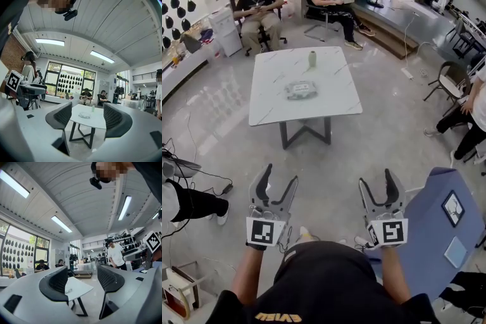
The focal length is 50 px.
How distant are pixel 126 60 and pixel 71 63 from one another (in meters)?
3.286

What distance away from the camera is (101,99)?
2215 mm

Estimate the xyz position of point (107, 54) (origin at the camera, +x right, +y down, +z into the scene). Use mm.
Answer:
(1209, -1249, 1805)

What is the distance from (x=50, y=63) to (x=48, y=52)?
0.783m

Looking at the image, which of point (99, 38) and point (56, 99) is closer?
point (99, 38)

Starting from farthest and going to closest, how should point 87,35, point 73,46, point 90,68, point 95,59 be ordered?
point 90,68
point 95,59
point 73,46
point 87,35

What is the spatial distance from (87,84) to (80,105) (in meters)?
2.407

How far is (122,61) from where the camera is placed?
1707 millimetres

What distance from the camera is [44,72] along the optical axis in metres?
2.674

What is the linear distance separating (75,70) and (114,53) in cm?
258.4

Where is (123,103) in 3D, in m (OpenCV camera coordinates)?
(3.317, 1.852, 2.742)

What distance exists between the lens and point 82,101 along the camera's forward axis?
225.3cm

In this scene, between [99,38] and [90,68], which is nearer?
[99,38]

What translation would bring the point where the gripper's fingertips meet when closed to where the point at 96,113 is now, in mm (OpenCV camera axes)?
(290, 603, 716)

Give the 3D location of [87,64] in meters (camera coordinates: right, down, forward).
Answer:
(0.456, -1.131, 3.159)

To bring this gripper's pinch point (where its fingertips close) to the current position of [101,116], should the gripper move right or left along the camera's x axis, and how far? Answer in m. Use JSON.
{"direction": "right", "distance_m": 0.326}

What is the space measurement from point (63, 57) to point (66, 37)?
4.935ft

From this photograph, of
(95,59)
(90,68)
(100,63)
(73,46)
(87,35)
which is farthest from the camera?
(90,68)

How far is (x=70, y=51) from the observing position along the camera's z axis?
2.185m

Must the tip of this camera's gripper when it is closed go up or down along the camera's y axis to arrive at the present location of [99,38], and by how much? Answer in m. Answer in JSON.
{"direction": "up", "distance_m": 1.494}

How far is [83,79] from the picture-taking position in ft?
11.263

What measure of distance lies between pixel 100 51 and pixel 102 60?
684mm

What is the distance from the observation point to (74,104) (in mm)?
2563

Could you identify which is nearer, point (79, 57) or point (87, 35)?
point (87, 35)

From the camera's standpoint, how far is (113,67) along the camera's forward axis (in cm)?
284.0

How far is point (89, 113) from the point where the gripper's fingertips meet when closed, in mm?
918

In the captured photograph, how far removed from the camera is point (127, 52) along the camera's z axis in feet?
4.148
